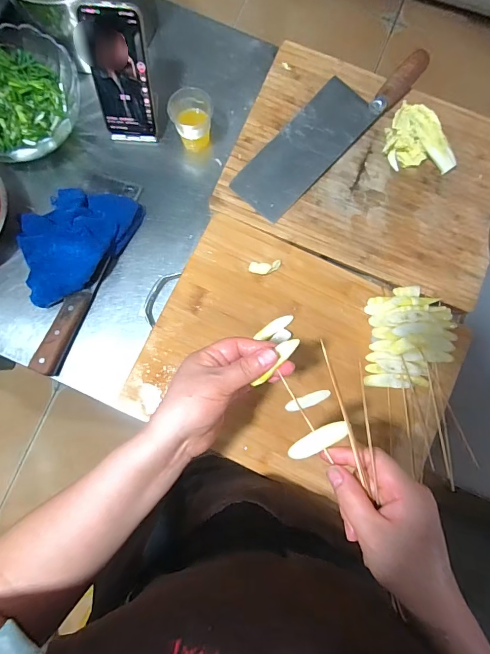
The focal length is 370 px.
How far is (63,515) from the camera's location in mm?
293

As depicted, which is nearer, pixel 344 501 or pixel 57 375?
pixel 344 501

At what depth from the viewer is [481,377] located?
3.498 feet

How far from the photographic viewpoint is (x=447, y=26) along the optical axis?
1645mm

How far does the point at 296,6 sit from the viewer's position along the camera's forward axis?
1.718 m

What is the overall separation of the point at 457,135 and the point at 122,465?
62.8cm

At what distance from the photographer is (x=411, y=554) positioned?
0.262 m

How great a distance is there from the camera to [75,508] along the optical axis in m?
0.294

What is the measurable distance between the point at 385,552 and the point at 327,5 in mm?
2181

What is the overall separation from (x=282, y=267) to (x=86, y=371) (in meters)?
0.304

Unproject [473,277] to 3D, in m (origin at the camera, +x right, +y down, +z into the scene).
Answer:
(0.318, -0.069, 0.517)

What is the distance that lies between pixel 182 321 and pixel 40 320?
20.1cm

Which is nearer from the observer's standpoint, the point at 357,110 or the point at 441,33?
the point at 357,110

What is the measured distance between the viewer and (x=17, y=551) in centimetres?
28.9

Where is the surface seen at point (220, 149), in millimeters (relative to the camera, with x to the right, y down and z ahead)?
(-38, -272, 570)

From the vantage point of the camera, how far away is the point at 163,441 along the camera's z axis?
300 millimetres

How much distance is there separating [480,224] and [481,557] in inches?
29.83

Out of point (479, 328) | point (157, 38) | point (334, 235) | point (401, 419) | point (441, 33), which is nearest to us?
point (401, 419)

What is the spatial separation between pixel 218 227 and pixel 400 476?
0.385 m

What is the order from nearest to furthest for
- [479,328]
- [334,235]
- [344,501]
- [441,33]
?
[344,501]
[334,235]
[479,328]
[441,33]

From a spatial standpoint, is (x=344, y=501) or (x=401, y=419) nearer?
(x=344, y=501)

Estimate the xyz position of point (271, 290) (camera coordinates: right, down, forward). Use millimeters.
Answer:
(36, -50, 510)

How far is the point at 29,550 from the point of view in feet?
0.940
